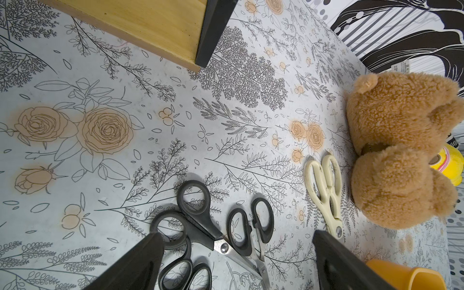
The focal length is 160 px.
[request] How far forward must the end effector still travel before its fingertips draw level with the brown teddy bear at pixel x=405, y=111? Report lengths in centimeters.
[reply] Close to 17.7 centimeters.
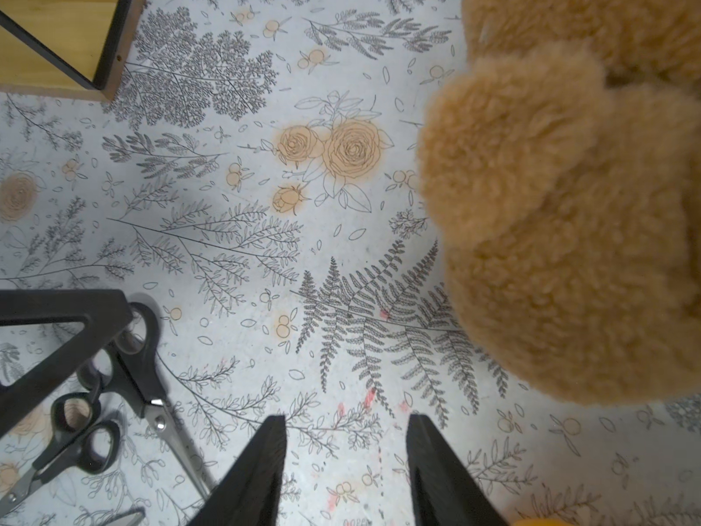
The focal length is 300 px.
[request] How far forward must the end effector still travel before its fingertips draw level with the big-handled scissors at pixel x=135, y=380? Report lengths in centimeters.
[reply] Close to 8.1 centimeters.
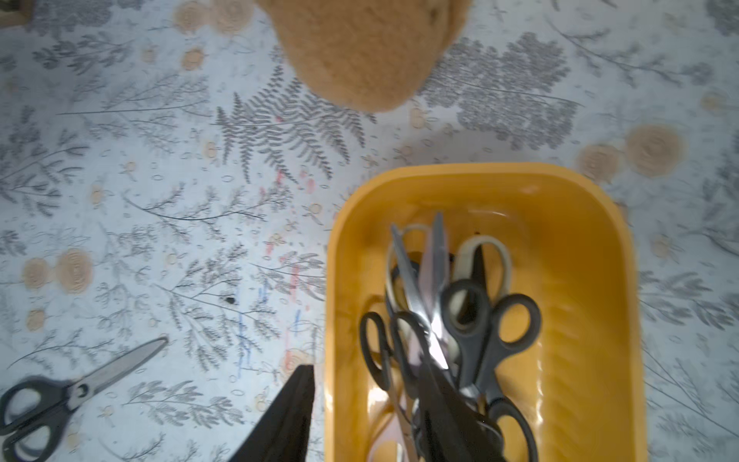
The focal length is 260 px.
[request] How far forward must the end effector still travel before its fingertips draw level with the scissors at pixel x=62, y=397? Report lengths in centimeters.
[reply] Close to 7.6 centimeters.
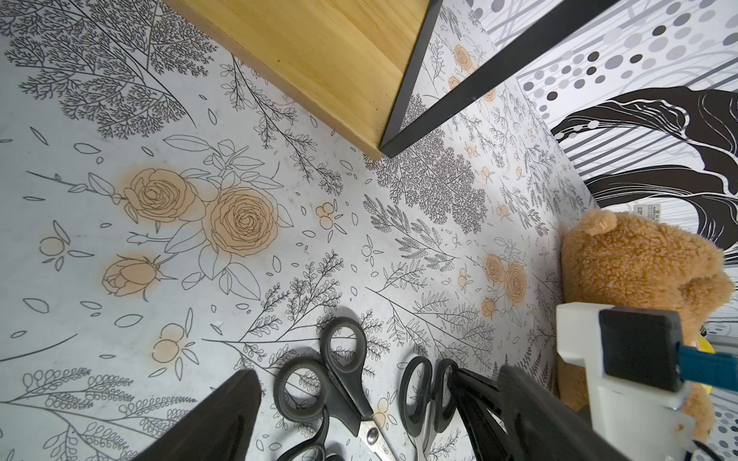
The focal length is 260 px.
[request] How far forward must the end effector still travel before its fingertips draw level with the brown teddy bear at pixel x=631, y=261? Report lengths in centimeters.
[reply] Close to 16.7 centimeters.
